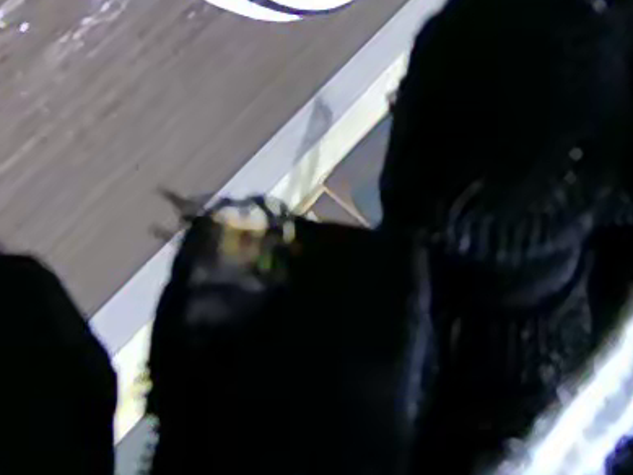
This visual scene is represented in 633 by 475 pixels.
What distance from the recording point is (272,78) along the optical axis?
0.436 m

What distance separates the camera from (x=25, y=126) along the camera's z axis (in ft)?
0.868

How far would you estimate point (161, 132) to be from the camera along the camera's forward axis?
1.204ft

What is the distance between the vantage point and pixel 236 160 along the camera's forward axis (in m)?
0.516

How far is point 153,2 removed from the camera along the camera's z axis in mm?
267

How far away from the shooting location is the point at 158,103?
33.9cm

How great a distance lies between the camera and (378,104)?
1.810 feet

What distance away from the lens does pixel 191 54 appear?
326 millimetres

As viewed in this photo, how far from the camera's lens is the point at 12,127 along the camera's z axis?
0.842ft
